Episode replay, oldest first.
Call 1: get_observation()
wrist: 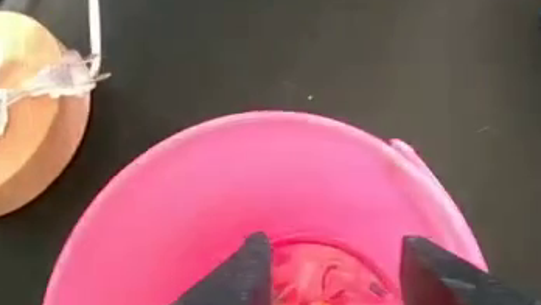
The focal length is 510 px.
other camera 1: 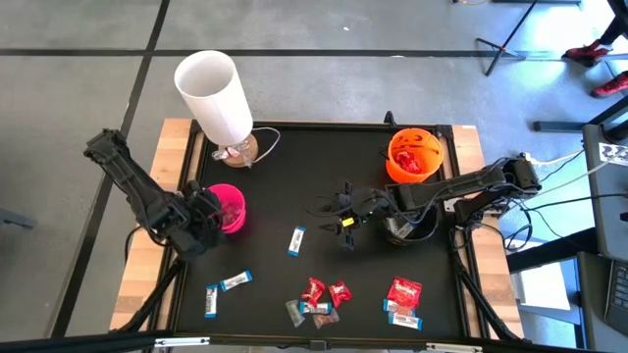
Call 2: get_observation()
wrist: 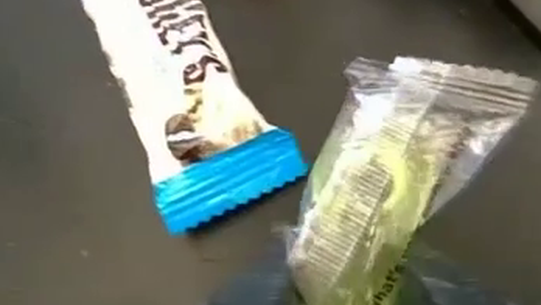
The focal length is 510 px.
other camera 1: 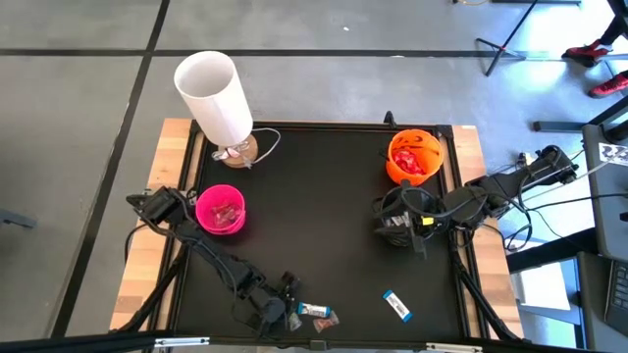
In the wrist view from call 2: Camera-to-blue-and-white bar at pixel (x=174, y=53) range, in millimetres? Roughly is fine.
115
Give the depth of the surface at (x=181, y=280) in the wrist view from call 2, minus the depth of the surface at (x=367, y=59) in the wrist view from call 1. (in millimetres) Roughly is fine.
-204
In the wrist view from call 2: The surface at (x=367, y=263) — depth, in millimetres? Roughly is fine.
95
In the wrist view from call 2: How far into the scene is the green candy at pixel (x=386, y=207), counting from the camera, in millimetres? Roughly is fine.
95
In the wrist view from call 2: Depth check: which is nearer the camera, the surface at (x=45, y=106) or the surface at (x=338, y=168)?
surface at (x=338, y=168)
